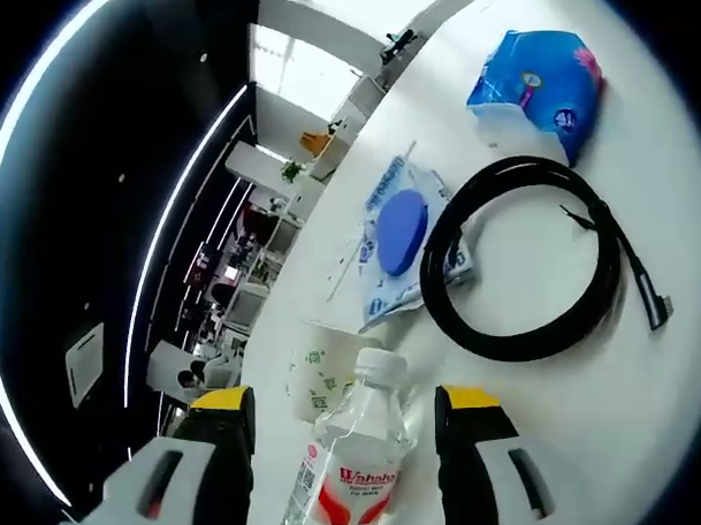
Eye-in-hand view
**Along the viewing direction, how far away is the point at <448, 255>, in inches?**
Approx. 6.5 in.

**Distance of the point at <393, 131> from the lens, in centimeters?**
Approx. 50.8 cm.

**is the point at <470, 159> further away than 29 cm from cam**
Nope.

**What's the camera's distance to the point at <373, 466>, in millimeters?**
Approx. 98 mm.

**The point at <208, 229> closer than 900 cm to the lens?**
Yep.

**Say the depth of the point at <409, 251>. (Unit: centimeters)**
Approx. 21.4 cm.

